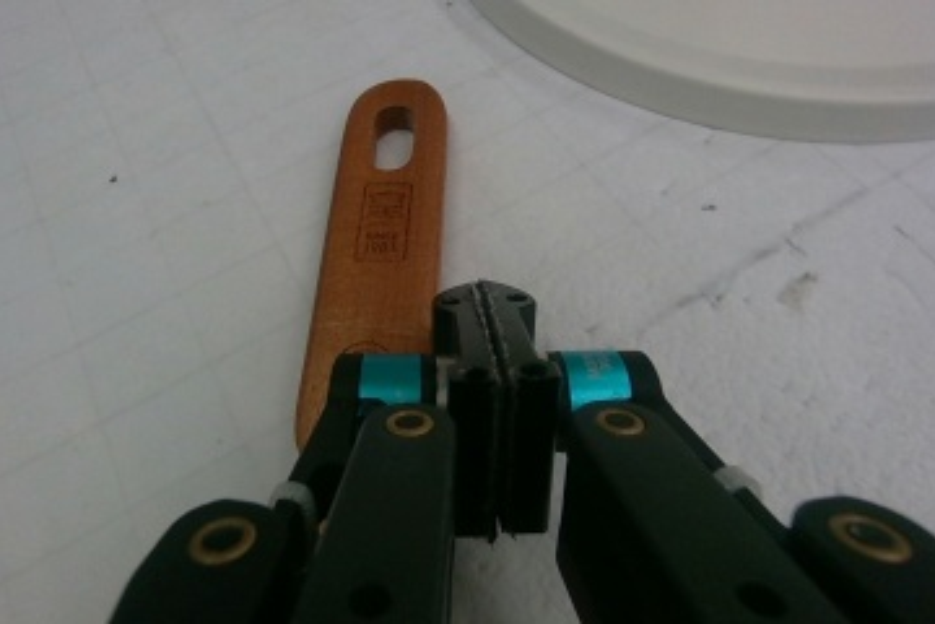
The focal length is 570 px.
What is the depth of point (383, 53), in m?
0.150
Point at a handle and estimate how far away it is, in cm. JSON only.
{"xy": [380, 253], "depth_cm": 11.8}
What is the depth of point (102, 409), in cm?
11.0
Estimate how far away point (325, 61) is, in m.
0.151
